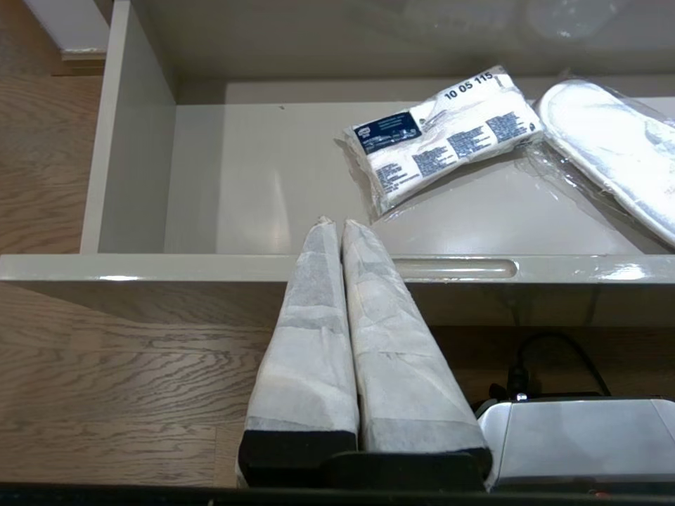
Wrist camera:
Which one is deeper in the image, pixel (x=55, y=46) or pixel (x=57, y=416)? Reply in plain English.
Of pixel (x=57, y=416) and pixel (x=55, y=46), the camera is farther from pixel (x=55, y=46).
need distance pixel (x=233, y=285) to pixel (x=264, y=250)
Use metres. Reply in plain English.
Going straight from pixel (x=233, y=285) to pixel (x=264, y=250) covers 0.208 m.
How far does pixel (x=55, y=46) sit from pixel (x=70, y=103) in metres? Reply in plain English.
In the real scene, pixel (x=70, y=103) and pixel (x=55, y=46) are separated by 0.131 m, point to point.
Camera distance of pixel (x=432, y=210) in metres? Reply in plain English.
In this image, the depth of pixel (x=432, y=210) is roughly 0.540 m.
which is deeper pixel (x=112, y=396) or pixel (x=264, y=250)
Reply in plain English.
Of the two, pixel (x=112, y=396) and pixel (x=264, y=250), the farther is pixel (x=112, y=396).
